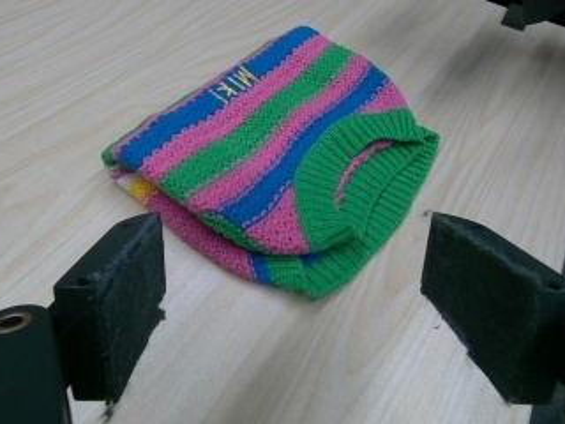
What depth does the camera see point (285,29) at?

12.5 inches

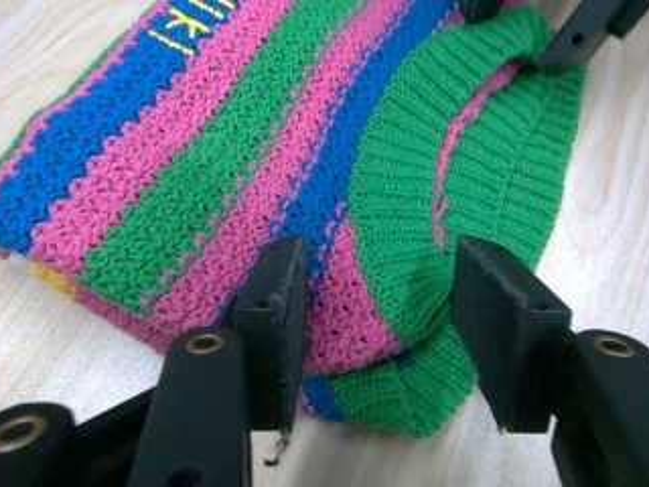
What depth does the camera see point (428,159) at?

4.4 inches

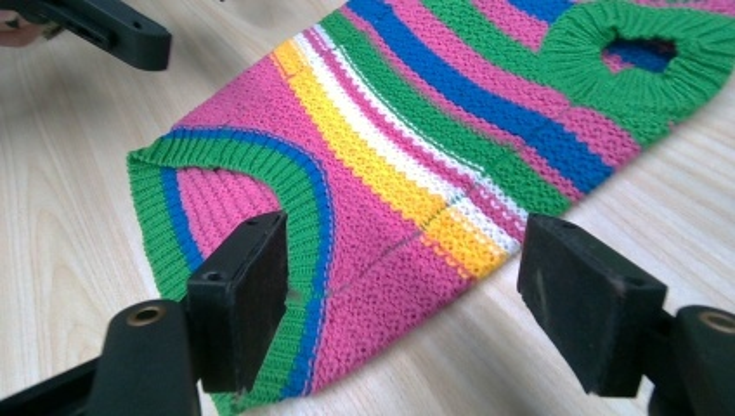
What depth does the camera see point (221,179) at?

7.3 inches

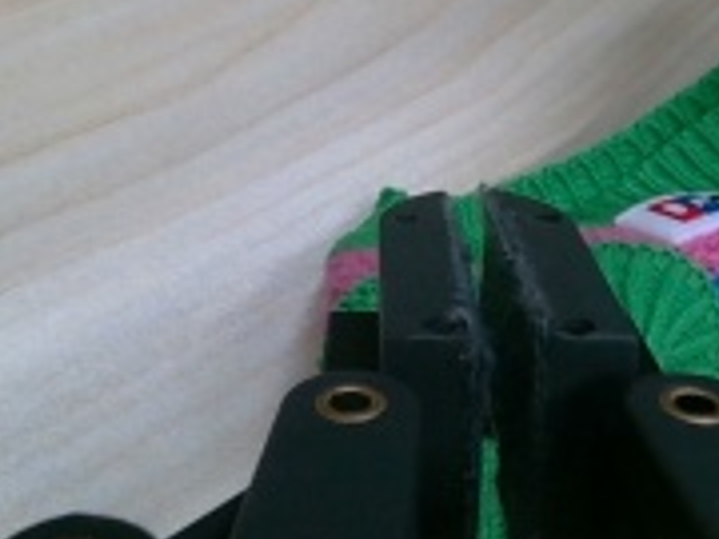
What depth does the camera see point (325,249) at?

6.9 inches

